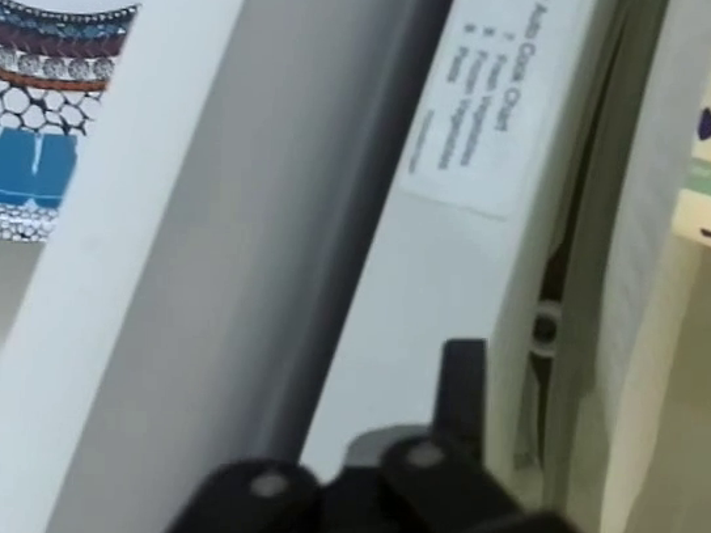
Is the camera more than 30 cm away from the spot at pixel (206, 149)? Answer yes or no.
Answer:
no
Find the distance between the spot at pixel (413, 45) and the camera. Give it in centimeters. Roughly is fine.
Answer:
23 cm
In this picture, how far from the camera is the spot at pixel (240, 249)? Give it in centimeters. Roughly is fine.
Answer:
18 cm
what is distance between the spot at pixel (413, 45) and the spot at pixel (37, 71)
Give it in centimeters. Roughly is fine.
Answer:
39 cm
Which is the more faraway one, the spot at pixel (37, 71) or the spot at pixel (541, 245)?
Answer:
the spot at pixel (37, 71)
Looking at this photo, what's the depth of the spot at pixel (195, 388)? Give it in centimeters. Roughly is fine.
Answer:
18 cm
